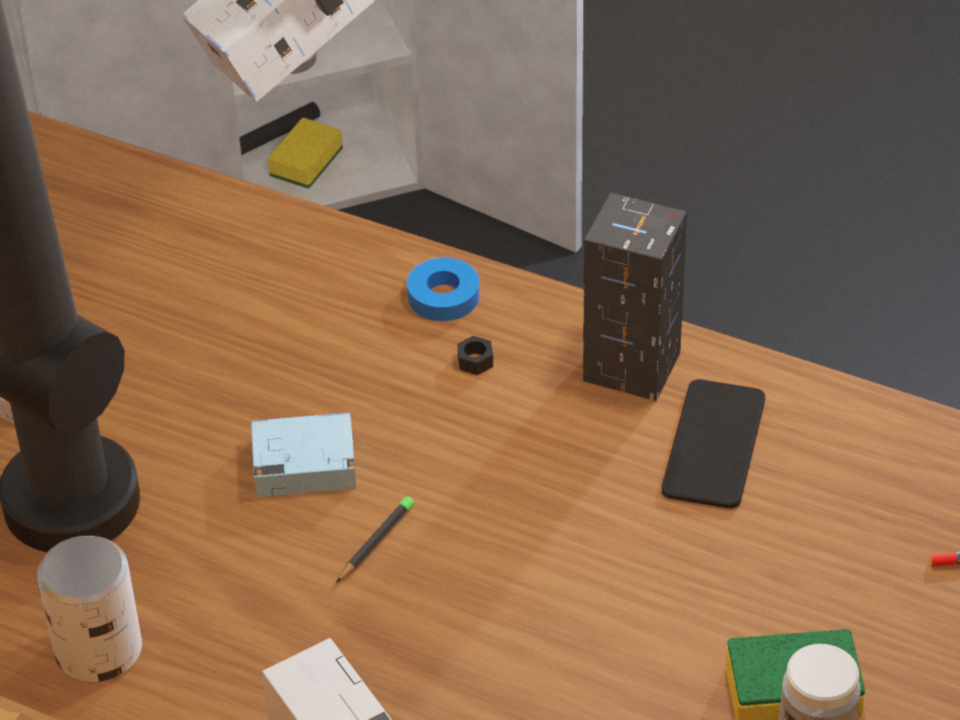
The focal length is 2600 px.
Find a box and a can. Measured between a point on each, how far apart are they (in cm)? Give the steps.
Box: at (633, 295), depth ≈ 231.6 cm
Can: at (90, 608), depth ≈ 210.9 cm
Gap in the image plane ≈ 52.2 cm
Depth gap = 231.6 - 210.9 = 20.7 cm
Straight-line distance = √(gap in the image plane² + depth gap²) = √(52.2² + 20.7²) = 56.2 cm
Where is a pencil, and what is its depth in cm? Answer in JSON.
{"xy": [376, 537], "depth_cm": 227.5}
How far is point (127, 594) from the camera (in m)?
2.136
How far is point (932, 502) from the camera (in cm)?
230.3
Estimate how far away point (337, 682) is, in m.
2.088
